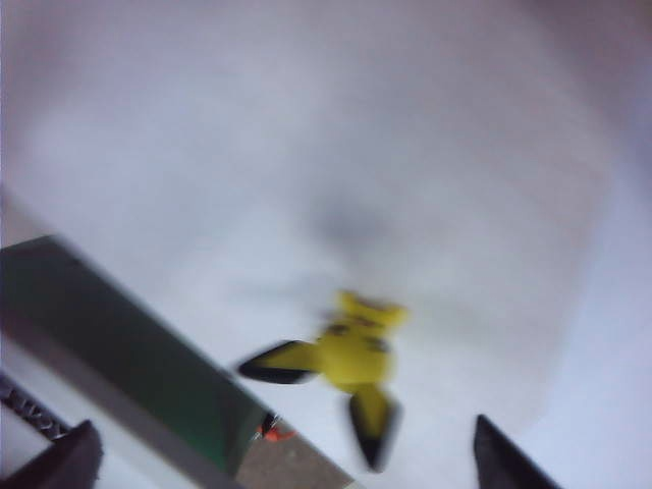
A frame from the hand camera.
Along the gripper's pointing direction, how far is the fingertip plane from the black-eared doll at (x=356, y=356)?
roughly 6.9 cm
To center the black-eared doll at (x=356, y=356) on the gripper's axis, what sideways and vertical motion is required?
right by 1.7 cm, down by 5.0 cm
